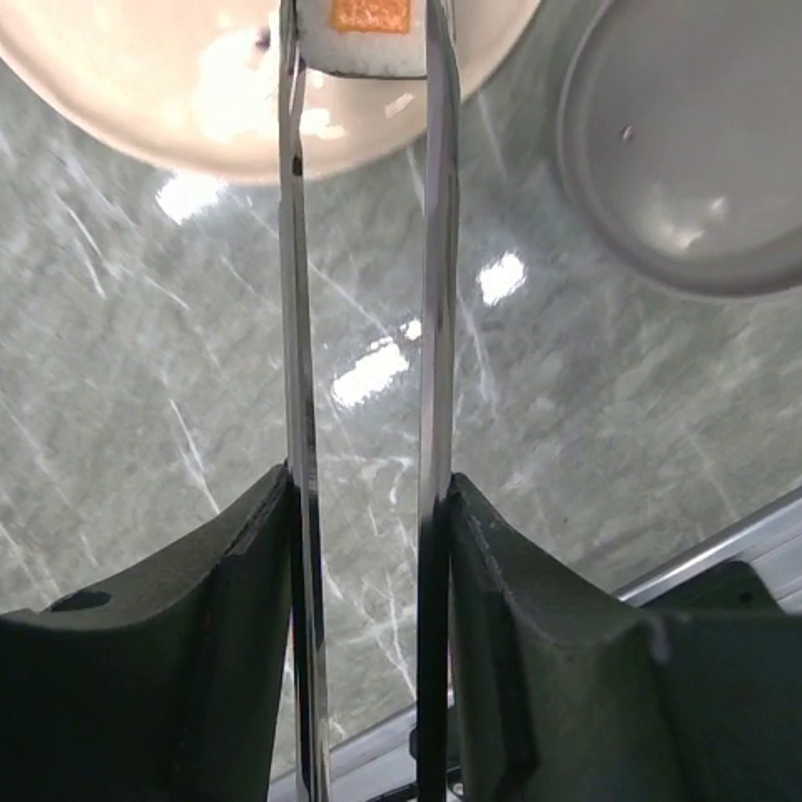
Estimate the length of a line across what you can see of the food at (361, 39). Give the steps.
Actual span: about 2.4 cm
Edge pixels: (301, 39), (423, 39)
Span in pixels = 423 - 301 = 122 px
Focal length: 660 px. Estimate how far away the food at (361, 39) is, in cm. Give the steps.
Depth = focal length * actual span / span in pixels = 660 * 2.4 / 122 = 13.0 cm
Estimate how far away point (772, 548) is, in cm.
30.1
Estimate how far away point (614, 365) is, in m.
0.265
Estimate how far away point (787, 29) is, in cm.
20.5
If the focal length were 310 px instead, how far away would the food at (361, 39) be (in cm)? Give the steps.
Depth = focal length * actual span / span in pixels = 310 * 2.4 / 122 = 6.1 cm
